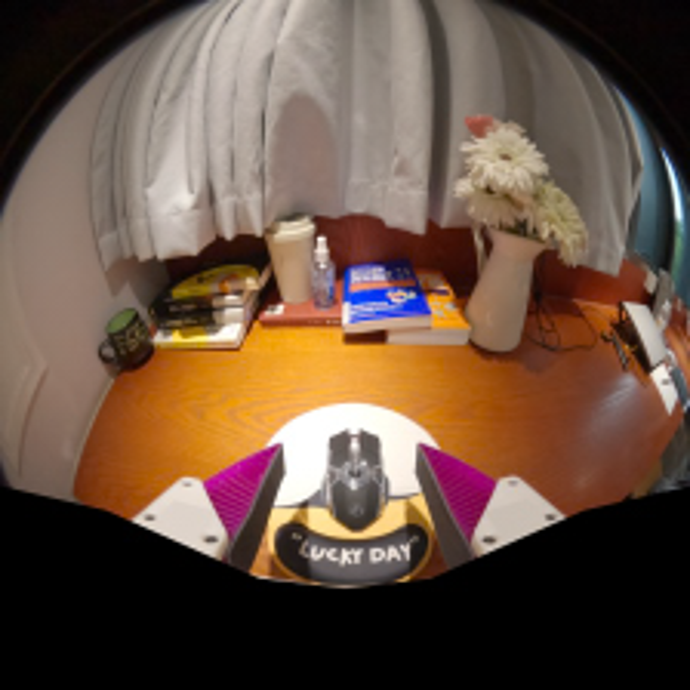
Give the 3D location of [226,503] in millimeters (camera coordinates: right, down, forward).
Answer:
(-48, 65, 87)

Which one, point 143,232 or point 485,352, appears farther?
point 485,352

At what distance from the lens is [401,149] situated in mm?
308

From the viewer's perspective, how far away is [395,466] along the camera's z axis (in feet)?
0.973

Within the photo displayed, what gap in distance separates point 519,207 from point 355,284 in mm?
338

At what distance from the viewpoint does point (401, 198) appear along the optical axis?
36.0 centimetres

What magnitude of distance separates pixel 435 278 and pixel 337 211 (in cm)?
25.7

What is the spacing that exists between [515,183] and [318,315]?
15.33 inches

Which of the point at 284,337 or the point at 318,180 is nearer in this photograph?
the point at 318,180

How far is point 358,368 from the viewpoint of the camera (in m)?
0.426

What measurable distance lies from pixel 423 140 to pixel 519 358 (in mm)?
404

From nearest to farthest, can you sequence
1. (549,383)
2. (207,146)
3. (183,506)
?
(183,506) → (207,146) → (549,383)

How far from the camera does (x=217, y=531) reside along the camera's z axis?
6.6 centimetres

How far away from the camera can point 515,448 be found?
0.298 meters

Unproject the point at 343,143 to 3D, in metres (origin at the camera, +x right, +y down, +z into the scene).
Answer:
(-0.004, -0.353, 0.376)

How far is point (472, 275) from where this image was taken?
0.593 metres

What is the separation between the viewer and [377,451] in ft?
0.938

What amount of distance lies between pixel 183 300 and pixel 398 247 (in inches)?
18.64

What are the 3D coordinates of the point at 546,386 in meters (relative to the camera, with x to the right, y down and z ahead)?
(0.354, 0.075, 0.371)

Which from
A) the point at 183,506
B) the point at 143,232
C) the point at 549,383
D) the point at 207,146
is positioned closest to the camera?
the point at 183,506

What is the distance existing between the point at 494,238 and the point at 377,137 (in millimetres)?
280

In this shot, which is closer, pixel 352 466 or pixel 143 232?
pixel 352 466

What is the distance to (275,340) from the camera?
480 millimetres
